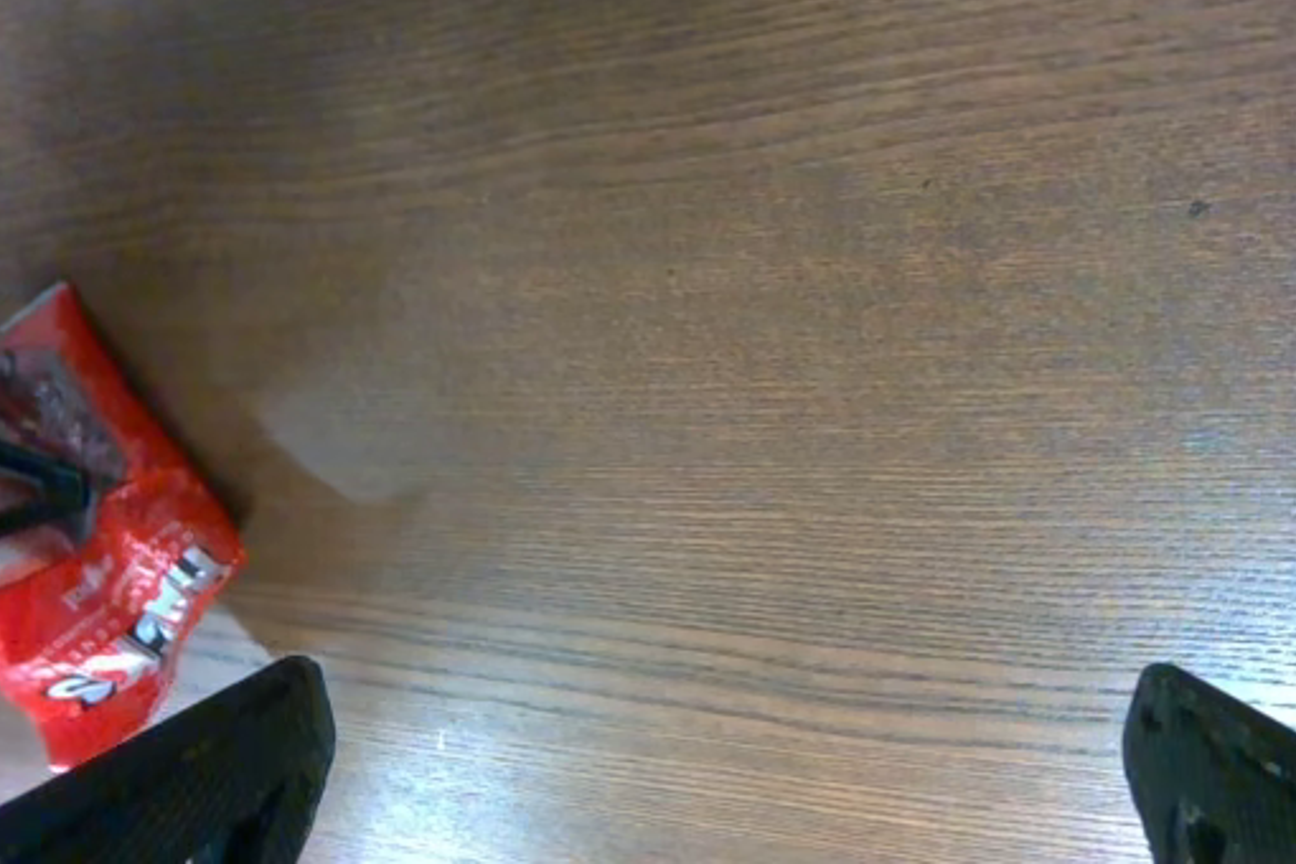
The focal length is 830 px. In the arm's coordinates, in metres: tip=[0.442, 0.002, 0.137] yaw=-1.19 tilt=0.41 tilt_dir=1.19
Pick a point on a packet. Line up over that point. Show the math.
Packet: pixel (95, 583)
Where the gripper would land: (880, 455)
Offset right in the image ~ -0.264 m
Offset up in the image ~ -0.058 m
Image right, in the arm's axes = (cos(yaw), sin(yaw)) = (cos(-1.19), sin(-1.19)) = (0.372, -0.928)
Image up, in the arm's axes = (-sin(yaw), cos(yaw)) = (0.928, 0.372)
Move = offset right * image right + offset up * image up = -0.264 * (0.372, -0.928) + (-0.058) * (0.928, 0.372) = (-0.152, 0.223) m
Goal = tip + move = (0.442, 0.002) + (-0.152, 0.223) = (0.290, 0.225) m
Length of the move = sqrt((-0.152)**2 + 0.223**2) = 0.270 m
Lined up already (within 0.02 m)? 0.270 >= 0.02, so no
